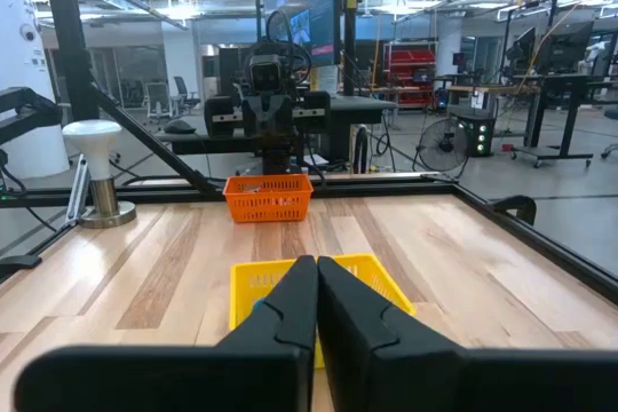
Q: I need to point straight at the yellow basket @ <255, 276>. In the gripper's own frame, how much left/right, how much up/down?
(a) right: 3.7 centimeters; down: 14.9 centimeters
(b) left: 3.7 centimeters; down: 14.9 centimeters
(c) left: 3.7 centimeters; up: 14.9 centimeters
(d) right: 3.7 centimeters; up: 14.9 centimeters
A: b
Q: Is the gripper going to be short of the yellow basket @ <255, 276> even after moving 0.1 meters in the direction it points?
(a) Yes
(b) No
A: a
